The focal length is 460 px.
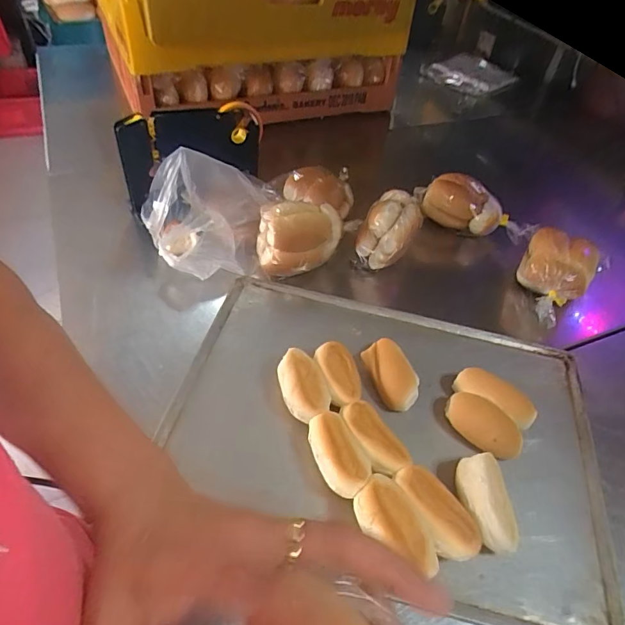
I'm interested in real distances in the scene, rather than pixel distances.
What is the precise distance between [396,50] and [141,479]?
3.318 feet

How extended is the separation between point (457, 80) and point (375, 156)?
12.47 inches

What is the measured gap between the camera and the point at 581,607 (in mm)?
403

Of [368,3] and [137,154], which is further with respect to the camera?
[368,3]

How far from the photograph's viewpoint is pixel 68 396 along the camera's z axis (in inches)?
10.54

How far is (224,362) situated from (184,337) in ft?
0.212

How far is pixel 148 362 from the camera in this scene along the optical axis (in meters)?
0.526

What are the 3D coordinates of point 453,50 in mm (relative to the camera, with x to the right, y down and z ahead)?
(454, -841, 1474)

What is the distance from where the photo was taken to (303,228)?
600 mm

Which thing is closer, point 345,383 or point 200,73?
point 345,383

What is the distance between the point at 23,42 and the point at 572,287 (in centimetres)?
261.4

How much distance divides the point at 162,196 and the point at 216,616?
21.47 inches

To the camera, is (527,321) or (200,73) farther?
(200,73)

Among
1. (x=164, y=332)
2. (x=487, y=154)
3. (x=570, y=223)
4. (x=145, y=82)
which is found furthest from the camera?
(x=487, y=154)

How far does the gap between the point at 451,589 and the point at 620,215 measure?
92.3cm

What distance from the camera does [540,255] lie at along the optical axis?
2.057ft

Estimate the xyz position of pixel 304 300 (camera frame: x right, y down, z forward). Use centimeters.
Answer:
(-1.1, -1.6, 60.7)

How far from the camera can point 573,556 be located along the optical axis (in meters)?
0.432

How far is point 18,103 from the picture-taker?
6.855ft

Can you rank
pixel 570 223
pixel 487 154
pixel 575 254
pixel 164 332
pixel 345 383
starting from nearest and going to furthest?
1. pixel 345 383
2. pixel 164 332
3. pixel 575 254
4. pixel 570 223
5. pixel 487 154

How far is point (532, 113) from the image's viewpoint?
125.4 centimetres

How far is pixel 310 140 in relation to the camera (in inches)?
38.72

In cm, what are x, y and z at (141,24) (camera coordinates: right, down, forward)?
(-26.0, -43.8, 69.7)
